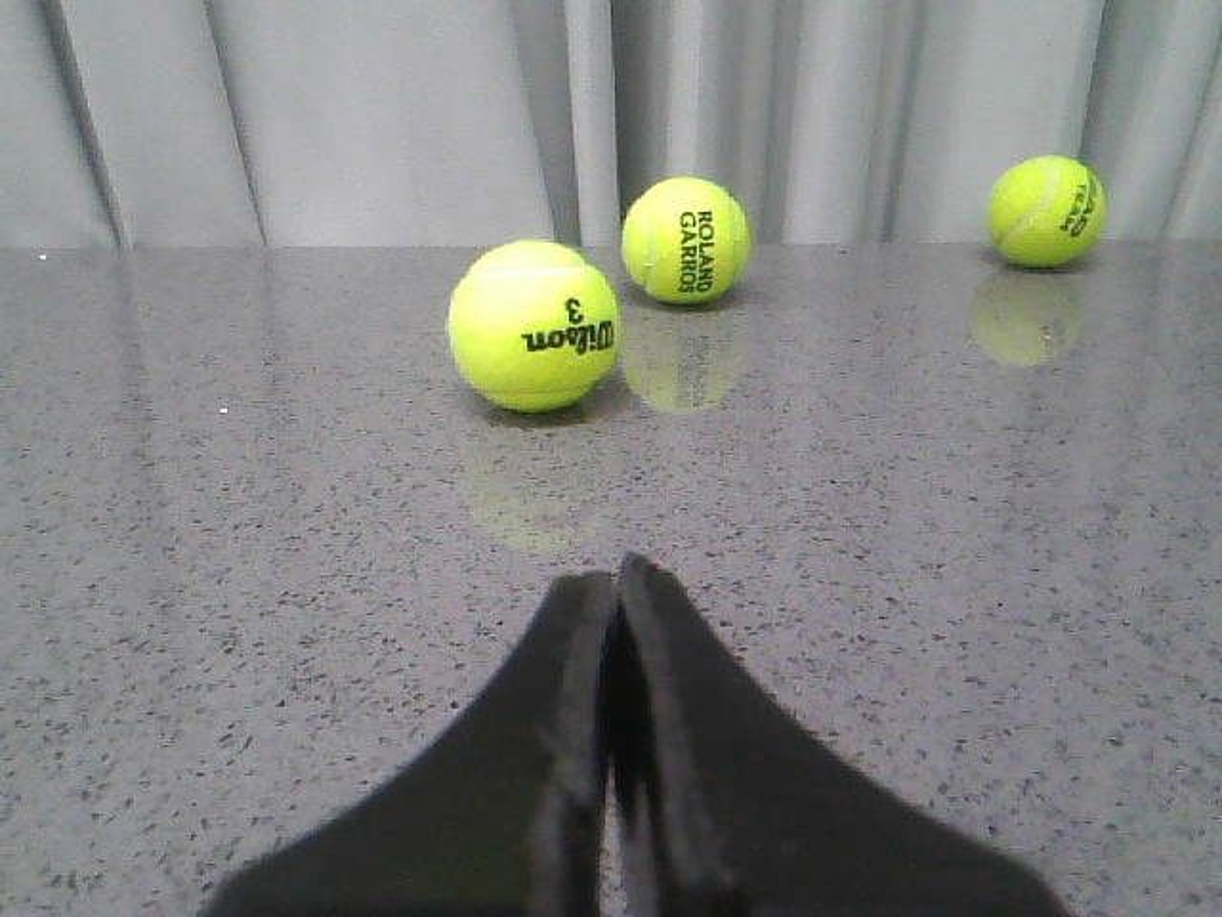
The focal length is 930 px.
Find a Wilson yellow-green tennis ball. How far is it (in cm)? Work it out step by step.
Position in the image: (531, 325)
Edge pixels: (447, 326), (617, 326)
Span in the image = 617 − 447 = 170 px
Real span ≈ 6.6 cm
Depth = focal length × real span ÷ span in the image = 930 × 6.6 ÷ 170 = 36.1 cm
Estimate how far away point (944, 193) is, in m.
0.645
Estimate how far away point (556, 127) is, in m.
0.624
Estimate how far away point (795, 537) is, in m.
0.293
